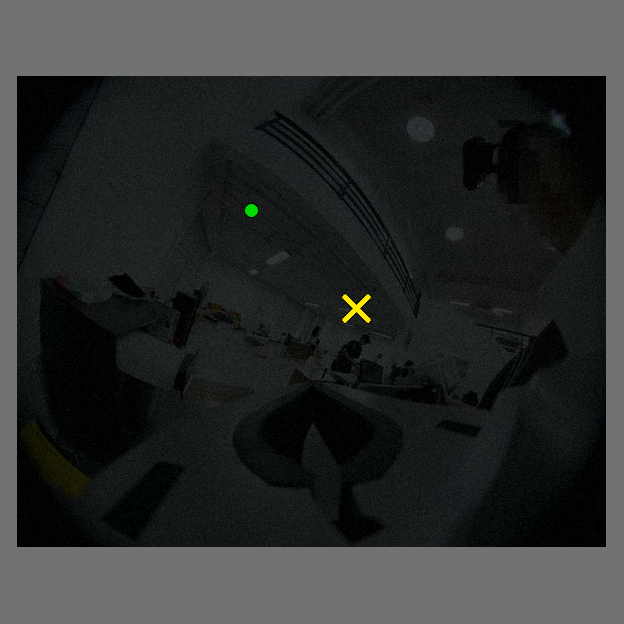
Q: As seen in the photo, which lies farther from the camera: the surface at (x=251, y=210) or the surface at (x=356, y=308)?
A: The surface at (x=356, y=308).
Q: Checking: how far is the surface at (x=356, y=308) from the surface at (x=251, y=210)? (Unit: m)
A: 4.09 m.
